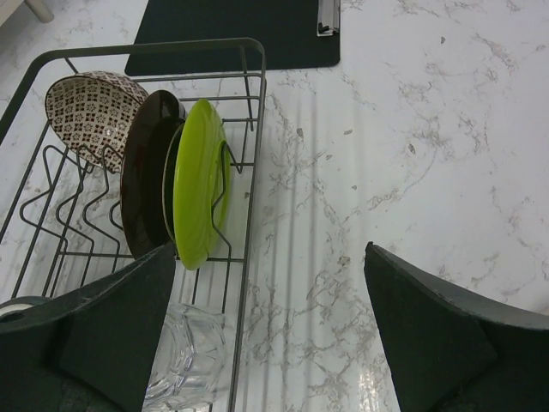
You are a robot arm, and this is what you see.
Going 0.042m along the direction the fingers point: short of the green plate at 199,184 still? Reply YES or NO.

YES.

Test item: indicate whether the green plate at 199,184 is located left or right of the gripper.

Left.

